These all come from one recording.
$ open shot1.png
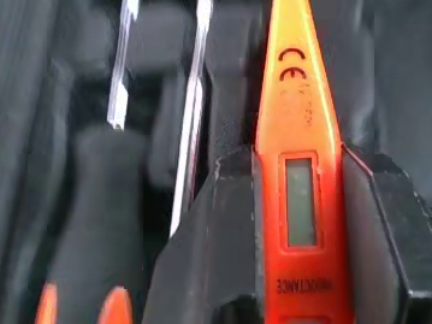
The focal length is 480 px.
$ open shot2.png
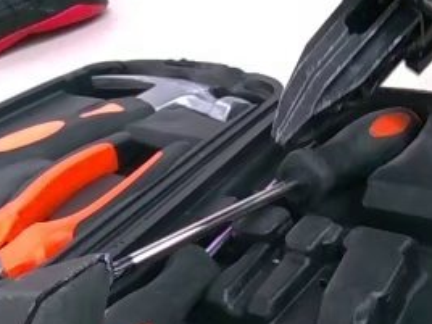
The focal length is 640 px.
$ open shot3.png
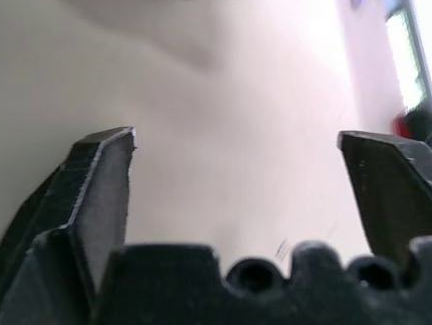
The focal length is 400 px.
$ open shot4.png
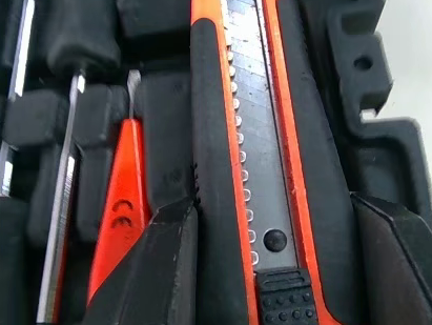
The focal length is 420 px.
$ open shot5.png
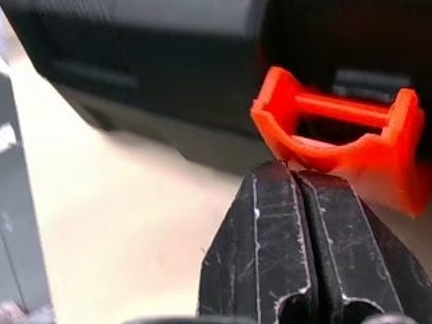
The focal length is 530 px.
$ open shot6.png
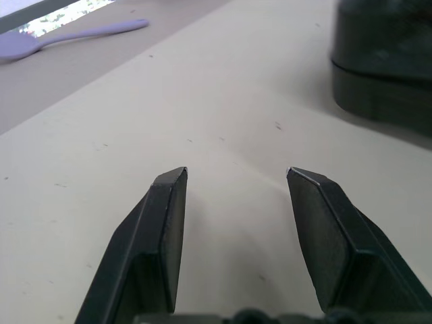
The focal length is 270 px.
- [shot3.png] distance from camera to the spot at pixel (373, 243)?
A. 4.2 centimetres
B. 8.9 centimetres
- B. 8.9 centimetres
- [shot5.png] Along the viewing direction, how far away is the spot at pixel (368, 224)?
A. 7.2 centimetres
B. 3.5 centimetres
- A. 7.2 centimetres
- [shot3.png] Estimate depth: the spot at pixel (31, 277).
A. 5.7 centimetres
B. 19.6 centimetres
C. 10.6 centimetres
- A. 5.7 centimetres
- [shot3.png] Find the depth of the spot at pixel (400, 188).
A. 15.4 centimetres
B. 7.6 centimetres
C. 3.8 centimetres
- B. 7.6 centimetres
